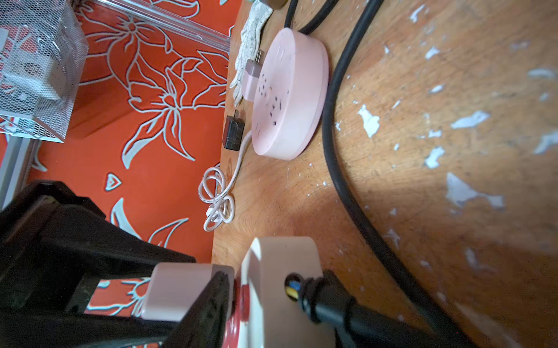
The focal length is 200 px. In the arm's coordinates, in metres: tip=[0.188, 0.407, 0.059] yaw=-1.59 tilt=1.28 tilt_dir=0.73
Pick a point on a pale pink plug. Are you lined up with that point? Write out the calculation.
Pale pink plug: pixel (178, 289)
Where the gripper would land if lowered straight down: (274, 281)
Error right in the picture ≈ -0.025 m
Error up in the picture ≈ -0.005 m
Picture right, in the arm's axes = (cos(yaw), sin(yaw)) = (cos(-1.59), sin(-1.59)) = (-0.019, -1.000)
Picture up, in the arm's axes = (-sin(yaw), cos(yaw)) = (1.000, -0.019)
Move = error right × picture right + error up × picture up = -0.025 × (-0.019, -1.000) + (-0.005) × (1.000, -0.019) = (-0.005, 0.025) m
Target = tip + move = (0.188, 0.407) + (-0.005, 0.025) = (0.183, 0.432) m
Length of the move = √((-0.005)² + 0.025²) = 0.025 m
Lined up (within 0.02 m)? 0.025 ≥ 0.02, so no
